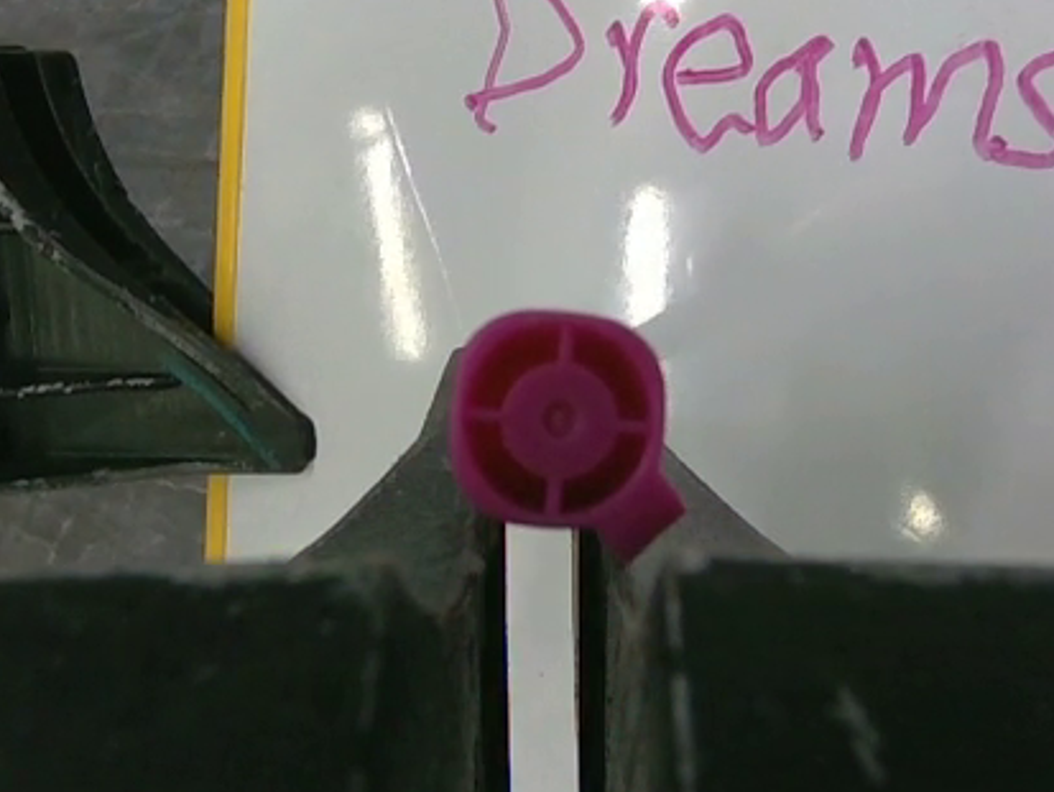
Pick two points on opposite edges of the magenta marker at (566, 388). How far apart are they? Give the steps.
Real span ≈ 1.4 cm
Edges: (566, 312), (566, 525)
Span in pixels = 525 − 312 = 213 px
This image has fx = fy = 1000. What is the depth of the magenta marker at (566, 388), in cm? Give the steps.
Distance = focal length × real span ÷ span in pixels = 1000 × 1.4 ÷ 213 = 6.6 cm
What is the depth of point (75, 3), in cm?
48.8
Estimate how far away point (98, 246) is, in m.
0.23
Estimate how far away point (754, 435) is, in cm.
19.9
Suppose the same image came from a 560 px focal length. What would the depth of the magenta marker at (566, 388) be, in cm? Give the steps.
Distance = focal length × real span ÷ span in pixels = 560 × 1.4 ÷ 213 = 3.7 cm
